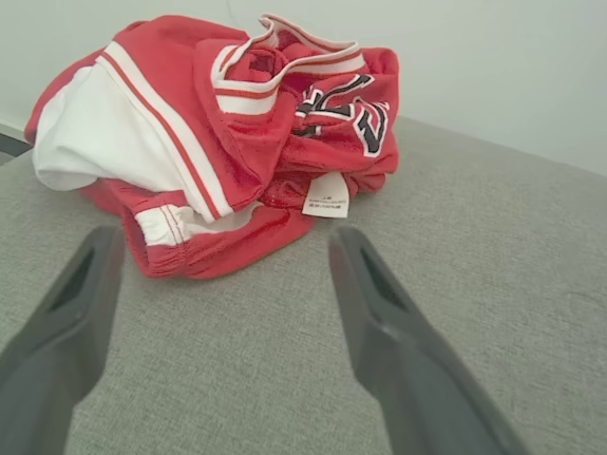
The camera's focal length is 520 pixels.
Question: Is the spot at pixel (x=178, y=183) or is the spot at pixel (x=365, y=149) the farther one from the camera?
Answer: spot at pixel (x=365, y=149)

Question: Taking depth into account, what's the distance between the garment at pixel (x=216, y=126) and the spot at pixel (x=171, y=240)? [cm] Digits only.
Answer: 6.3

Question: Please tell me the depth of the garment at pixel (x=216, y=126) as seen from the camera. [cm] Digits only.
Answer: 25.4

